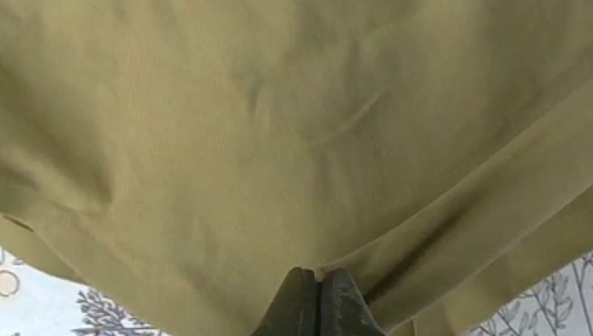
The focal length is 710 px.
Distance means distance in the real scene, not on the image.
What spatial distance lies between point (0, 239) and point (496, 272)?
0.14 meters

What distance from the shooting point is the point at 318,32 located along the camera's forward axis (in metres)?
0.19

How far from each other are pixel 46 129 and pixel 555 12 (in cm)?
14.1

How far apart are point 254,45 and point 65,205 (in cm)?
6.7

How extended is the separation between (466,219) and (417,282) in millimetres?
20

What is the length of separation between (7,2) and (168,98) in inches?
1.92

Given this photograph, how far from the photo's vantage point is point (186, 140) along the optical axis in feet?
0.63

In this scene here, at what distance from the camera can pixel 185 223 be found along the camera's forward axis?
19.4cm

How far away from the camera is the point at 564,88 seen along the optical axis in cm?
19.5

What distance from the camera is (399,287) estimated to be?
16.3 cm

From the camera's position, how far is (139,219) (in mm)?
194

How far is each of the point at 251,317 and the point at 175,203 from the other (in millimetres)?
38

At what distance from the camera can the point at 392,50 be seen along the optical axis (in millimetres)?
191

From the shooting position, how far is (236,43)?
0.19 m

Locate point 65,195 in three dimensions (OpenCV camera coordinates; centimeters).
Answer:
(-6.2, 0.7, 19.4)

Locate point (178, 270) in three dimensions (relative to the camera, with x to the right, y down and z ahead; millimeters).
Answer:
(-32, 28, 195)

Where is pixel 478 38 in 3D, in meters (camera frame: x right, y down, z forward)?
(0.049, -0.035, 0.192)

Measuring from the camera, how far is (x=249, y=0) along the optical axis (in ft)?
0.62
